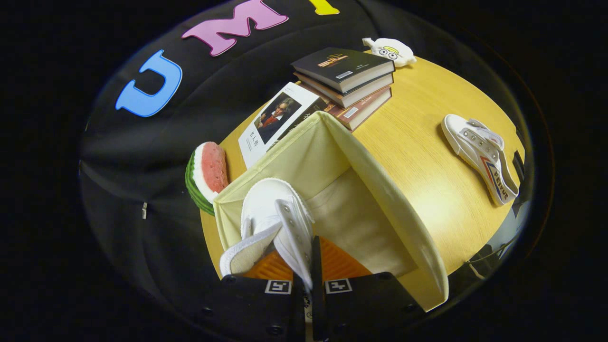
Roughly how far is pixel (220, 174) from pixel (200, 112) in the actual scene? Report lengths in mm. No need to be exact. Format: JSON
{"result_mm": 349}
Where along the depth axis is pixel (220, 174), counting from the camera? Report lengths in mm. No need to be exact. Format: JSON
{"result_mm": 413}
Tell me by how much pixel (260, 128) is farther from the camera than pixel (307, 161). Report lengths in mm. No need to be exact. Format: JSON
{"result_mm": 176}
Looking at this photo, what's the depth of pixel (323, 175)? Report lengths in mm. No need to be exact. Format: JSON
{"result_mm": 261}
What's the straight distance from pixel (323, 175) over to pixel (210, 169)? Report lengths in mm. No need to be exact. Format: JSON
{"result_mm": 336}
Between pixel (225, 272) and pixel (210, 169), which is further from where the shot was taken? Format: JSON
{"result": "pixel (210, 169)"}
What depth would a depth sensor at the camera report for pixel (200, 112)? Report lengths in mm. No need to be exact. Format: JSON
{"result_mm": 474}
